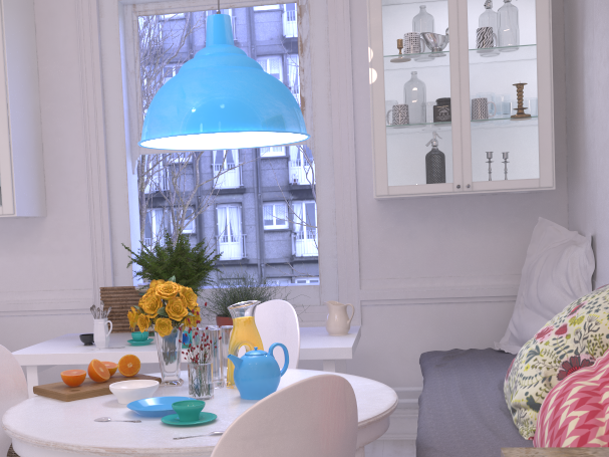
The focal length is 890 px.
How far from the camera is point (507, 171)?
4.17 metres

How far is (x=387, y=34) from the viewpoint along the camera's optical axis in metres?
4.23

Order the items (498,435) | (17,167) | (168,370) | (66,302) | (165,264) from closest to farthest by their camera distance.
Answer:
(498,435) < (168,370) < (165,264) < (17,167) < (66,302)

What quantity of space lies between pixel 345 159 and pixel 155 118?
1984mm

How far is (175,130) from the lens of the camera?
271 centimetres

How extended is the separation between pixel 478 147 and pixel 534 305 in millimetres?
774

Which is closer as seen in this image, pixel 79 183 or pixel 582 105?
pixel 582 105

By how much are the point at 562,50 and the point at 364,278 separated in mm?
1482

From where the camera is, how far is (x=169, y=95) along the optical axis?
109 inches

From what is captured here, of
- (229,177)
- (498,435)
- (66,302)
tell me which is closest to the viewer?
(498,435)

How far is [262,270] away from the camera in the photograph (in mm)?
8084

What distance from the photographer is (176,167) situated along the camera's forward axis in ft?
26.8

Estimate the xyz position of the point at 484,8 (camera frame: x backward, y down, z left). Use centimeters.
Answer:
(-418, -99, -81)

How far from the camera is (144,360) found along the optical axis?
3.74 m

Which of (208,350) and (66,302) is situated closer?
(208,350)

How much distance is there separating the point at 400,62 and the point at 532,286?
1.21 metres

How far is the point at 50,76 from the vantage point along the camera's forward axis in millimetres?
4822

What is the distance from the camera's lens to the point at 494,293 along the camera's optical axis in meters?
4.55

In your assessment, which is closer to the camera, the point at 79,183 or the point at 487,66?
the point at 487,66

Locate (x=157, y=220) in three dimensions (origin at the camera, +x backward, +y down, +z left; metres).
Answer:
(-8.19, -0.07, 1.36)

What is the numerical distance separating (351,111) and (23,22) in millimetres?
1783

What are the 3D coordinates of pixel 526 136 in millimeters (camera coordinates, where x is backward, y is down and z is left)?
(-4164, -417, -1008)

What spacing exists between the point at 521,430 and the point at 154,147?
151 centimetres
